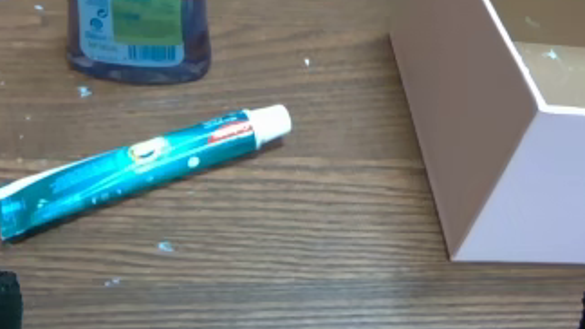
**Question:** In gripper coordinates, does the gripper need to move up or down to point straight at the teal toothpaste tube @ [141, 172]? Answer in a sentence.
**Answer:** For pointing at the teal toothpaste tube @ [141, 172], the required vertical shift in the gripper's own frame is down.

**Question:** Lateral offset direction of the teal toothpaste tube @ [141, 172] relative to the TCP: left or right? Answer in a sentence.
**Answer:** The teal toothpaste tube @ [141, 172] lies to the gripper's left.

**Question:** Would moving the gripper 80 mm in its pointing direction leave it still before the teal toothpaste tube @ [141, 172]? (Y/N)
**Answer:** Y.

